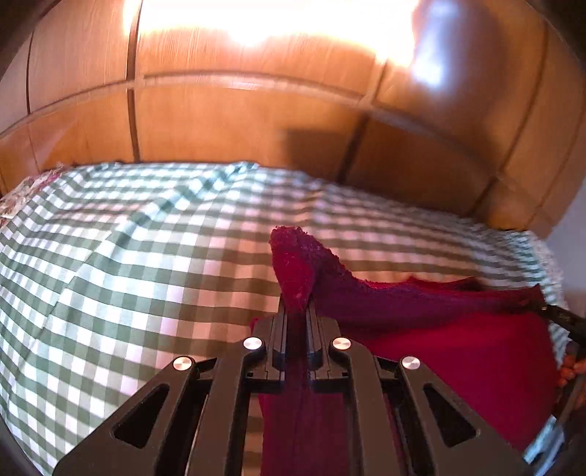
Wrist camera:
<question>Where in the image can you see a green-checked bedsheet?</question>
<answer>column 128, row 264</answer>
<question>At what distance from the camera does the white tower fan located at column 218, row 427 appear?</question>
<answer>No white tower fan visible</answer>
